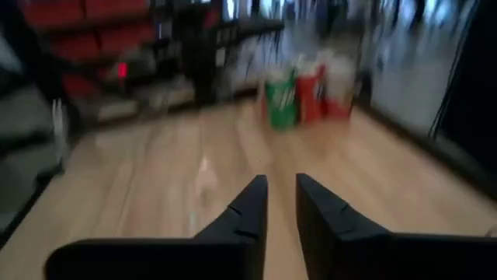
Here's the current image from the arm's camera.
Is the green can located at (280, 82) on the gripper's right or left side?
Right.

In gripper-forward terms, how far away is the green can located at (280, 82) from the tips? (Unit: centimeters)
42.4 cm.

